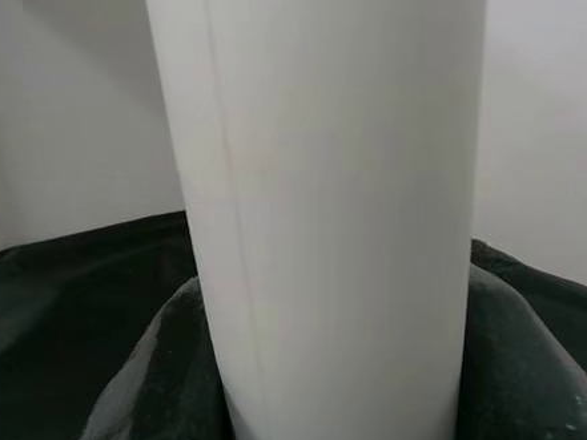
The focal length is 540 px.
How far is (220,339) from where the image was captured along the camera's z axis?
63 mm

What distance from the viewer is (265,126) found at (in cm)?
5.4

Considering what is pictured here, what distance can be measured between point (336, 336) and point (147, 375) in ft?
0.072

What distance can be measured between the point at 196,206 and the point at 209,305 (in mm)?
12

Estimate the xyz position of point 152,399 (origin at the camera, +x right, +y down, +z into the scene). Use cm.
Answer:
(-1.5, 1.9, 5.7)

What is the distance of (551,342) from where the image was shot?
6.3 centimetres

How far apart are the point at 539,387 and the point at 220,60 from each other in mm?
47

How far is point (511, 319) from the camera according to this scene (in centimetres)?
6.5

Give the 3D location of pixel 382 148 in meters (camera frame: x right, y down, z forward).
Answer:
(0.009, -0.007, 0.053)

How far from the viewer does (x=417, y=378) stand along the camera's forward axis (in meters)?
0.059

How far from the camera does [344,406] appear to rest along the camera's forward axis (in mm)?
58

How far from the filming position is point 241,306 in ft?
0.194

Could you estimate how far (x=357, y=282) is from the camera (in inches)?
2.16

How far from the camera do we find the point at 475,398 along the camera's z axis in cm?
6.2

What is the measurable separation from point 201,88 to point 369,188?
0.020 metres

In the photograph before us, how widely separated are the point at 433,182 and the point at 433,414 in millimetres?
27

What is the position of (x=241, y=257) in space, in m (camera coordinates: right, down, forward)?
(-0.006, 0.004, 0.058)

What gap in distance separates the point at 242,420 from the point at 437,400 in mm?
23
